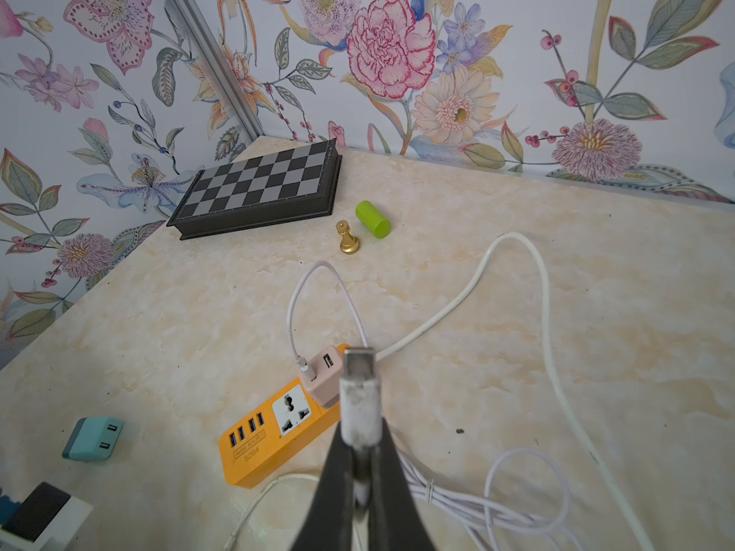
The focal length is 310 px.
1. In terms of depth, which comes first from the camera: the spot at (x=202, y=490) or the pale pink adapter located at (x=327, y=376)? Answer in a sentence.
Between the spot at (x=202, y=490) and the pale pink adapter located at (x=327, y=376), the one more in the foreground is the pale pink adapter located at (x=327, y=376).
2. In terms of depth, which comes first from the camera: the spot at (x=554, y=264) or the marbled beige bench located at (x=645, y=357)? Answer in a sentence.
Between the spot at (x=554, y=264) and the marbled beige bench located at (x=645, y=357), the one more in the foreground is the marbled beige bench located at (x=645, y=357).
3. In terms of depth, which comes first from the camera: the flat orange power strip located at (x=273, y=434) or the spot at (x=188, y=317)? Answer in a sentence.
Between the flat orange power strip located at (x=273, y=434) and the spot at (x=188, y=317), the one more in the foreground is the flat orange power strip located at (x=273, y=434).
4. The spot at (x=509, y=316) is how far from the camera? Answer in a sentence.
Relative to the camera, the spot at (x=509, y=316) sits at a depth of 33.7 cm.
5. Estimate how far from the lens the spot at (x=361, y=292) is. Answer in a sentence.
From the lens, the spot at (x=361, y=292) is about 40.6 cm away.
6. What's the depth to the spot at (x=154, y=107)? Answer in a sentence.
The depth of the spot at (x=154, y=107) is 61.6 cm.
